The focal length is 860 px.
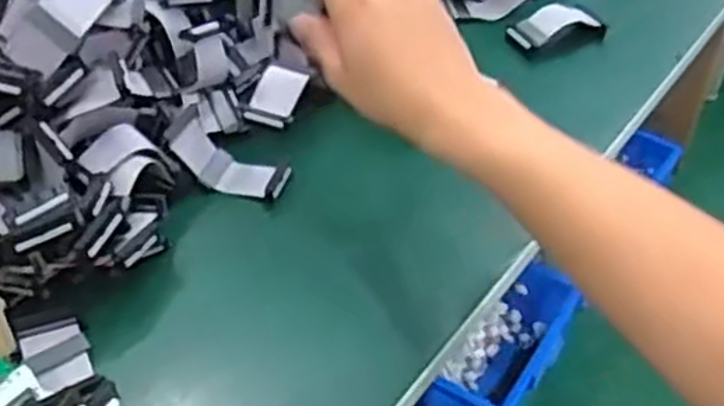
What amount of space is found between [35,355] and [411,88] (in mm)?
264

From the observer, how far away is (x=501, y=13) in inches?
32.65

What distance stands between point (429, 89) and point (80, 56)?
256 mm

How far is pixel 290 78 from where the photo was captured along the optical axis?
66.4 cm

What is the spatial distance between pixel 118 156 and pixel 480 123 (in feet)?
0.87

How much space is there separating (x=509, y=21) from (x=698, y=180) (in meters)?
1.58

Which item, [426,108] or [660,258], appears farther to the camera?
[426,108]

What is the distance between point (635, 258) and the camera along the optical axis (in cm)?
42.1

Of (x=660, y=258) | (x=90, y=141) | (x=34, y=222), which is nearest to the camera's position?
(x=660, y=258)

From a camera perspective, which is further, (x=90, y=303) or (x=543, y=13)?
(x=543, y=13)

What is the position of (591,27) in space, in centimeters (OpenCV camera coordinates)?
(21.5, -16.5, 79.4)

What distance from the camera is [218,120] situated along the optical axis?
0.67 meters

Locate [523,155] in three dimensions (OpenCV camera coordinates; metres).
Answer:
(0.084, -0.025, 0.444)

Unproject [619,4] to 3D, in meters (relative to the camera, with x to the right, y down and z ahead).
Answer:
(0.275, -0.212, 0.903)

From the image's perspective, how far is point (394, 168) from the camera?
650 millimetres

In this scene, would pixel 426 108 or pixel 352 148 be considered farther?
pixel 352 148

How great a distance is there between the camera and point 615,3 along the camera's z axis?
89.9 centimetres

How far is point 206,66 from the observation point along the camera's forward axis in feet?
2.10

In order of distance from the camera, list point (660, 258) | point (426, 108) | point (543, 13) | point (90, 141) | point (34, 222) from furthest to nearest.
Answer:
point (543, 13) → point (90, 141) → point (34, 222) → point (426, 108) → point (660, 258)

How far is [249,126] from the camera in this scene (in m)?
0.67

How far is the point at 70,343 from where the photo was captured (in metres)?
0.52

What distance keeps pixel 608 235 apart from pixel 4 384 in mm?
320

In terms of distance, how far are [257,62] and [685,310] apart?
16.99 inches
